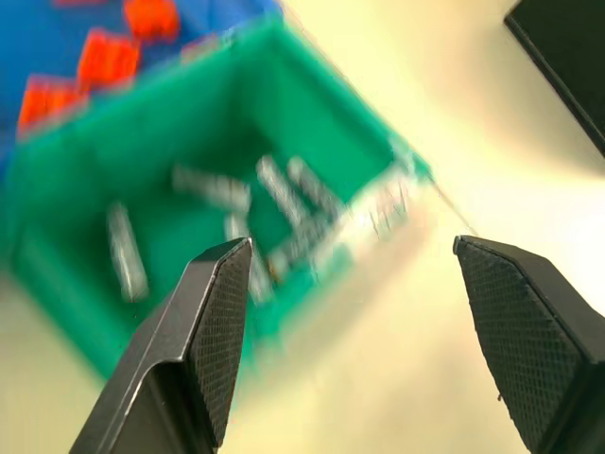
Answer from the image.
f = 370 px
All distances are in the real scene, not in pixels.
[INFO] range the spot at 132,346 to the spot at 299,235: 18.1 centimetres
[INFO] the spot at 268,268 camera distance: 23.1 centimetres
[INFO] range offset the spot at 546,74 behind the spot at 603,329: 31.4 centimetres
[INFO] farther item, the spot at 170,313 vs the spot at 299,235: The spot at 299,235
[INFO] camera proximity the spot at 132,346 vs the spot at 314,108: The spot at 132,346
